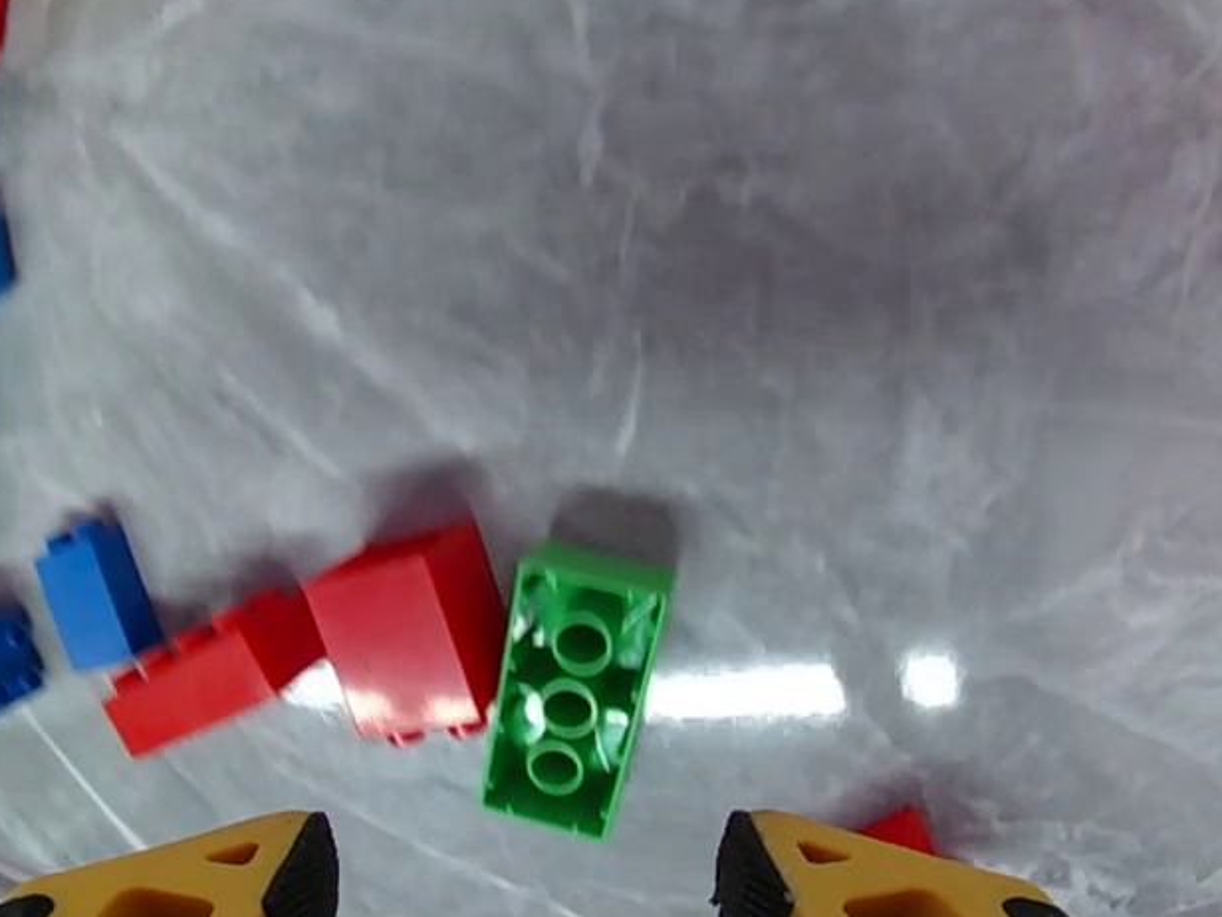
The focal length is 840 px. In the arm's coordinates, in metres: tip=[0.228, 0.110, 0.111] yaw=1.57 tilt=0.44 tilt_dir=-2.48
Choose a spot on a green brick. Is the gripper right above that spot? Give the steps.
Green brick: pixel (574, 685)
Going straight down, the gripper lands at: (645, 621)
Offset right in the image ≈ -0.014 m
Offset up in the image ≈ -0.015 m
Image right, in the arm's axes = (cos(yaw), sin(yaw)) = (cos(1.57), sin(1.57)) = (0.001, 1.000)
Image up, in the arm's axes = (-sin(yaw), cos(yaw)) = (-1.000, 0.001)
Move = offset right × image right + offset up × image up = -0.014 × (0.001, 1.000) + (-0.015) × (-1.000, 0.001) = (0.015, -0.014) m
Goal = tip + move = (0.228, 0.110) + (0.015, -0.014) = (0.243, 0.096) m
Distance to move = √(0.015² + (-0.014)²) = 0.021 m
Lined up (within 0.02 m)? 0.021 ≥ 0.02, so no
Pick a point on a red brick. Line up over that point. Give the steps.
Red brick: pixel (409, 632)
Going straight down, the gripper lands at: (645, 621)
Offset right in the image ≈ -0.047 m
Offset up in the image ≈ -0.002 m
Image right, in the arm's axes = (cos(yaw), sin(yaw)) = (cos(1.57), sin(1.57)) = (0.001, 1.000)
Image up, in the arm's axes = (-sin(yaw), cos(yaw)) = (-1.000, 0.001)
Move = offset right × image right + offset up × image up = -0.047 × (0.001, 1.000) + (-0.002) × (-1.000, 0.001) = (0.002, -0.047) m
Goal = tip + move = (0.228, 0.110) + (0.002, -0.047) = (0.230, 0.063) m
Distance to move = √(0.002² + (-0.047)²) = 0.047 m
Lined up already (within 0.02 m)? 0.047 ≥ 0.02, so no
